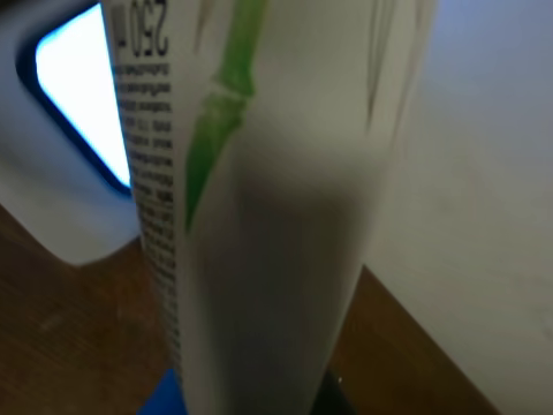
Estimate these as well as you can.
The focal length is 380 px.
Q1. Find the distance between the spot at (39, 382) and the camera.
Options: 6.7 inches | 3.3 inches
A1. 6.7 inches

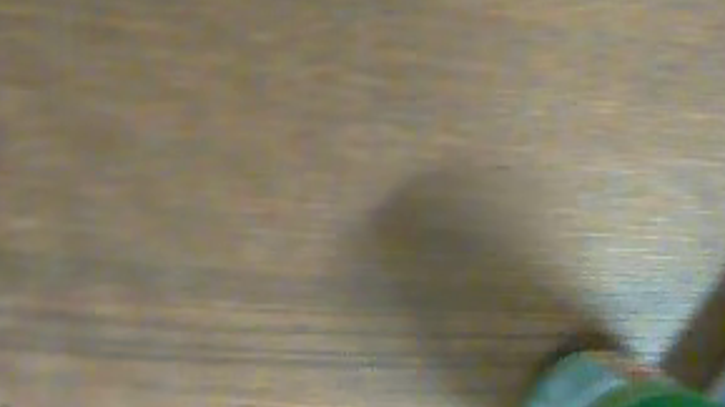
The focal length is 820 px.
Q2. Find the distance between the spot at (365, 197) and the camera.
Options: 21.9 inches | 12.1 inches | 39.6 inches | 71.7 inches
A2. 12.1 inches

